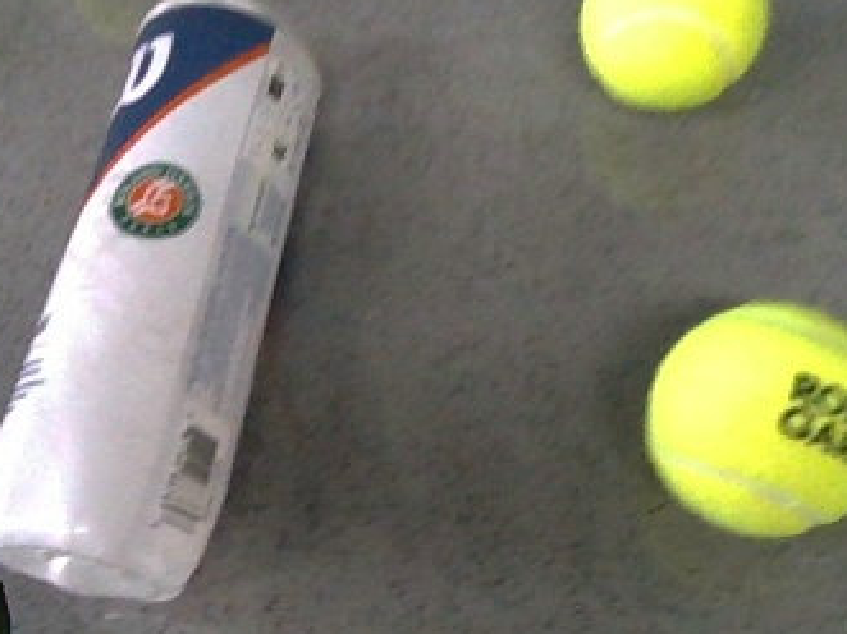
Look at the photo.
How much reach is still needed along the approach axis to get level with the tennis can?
Close to 0.212 metres.
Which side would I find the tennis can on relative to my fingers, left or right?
Left, no doubt.
